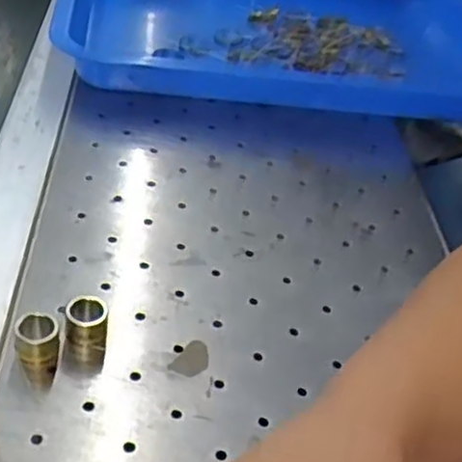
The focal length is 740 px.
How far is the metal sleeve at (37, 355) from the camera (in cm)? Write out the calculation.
Opposite edges: (39, 312), (39, 388)
Actual span ≈ 3.6 cm
Span in pixels = 388 - 312 = 76 px
Depth = focal length · actual span / span in pixels = 740 · 3.6 / 76 = 35.1 cm
